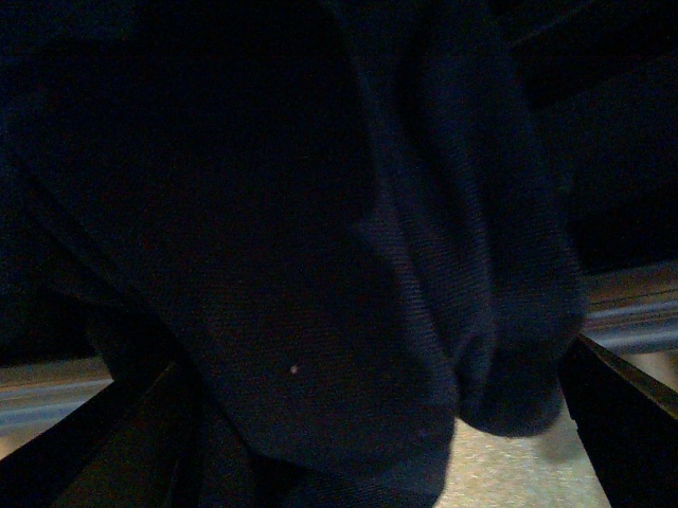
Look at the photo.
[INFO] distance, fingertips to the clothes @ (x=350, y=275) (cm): 2.8
